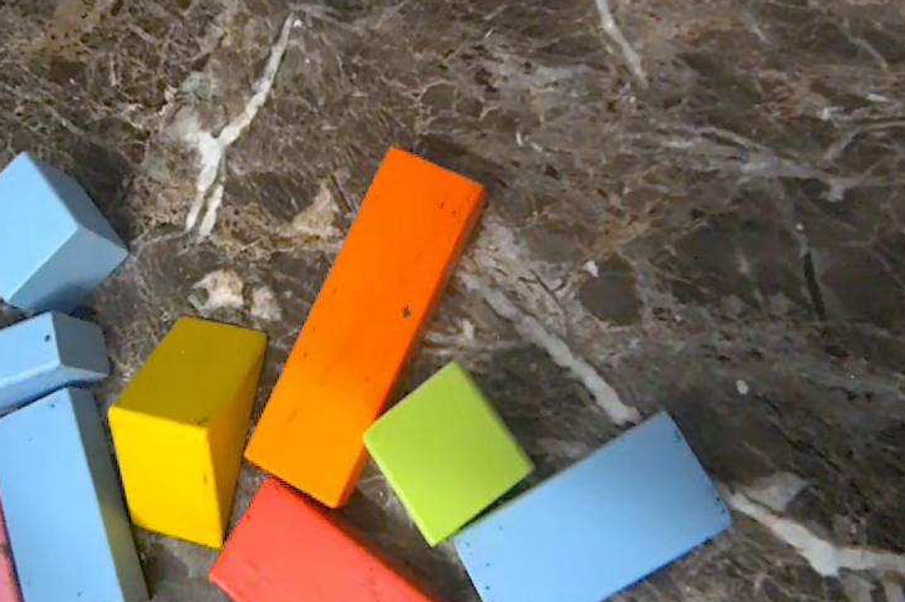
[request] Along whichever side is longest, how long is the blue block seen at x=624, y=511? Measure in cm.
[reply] around 5.9 centimeters
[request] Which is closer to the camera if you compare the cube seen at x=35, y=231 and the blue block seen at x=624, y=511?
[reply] the blue block
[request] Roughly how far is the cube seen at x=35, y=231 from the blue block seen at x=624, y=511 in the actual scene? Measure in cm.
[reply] around 16.9 centimeters
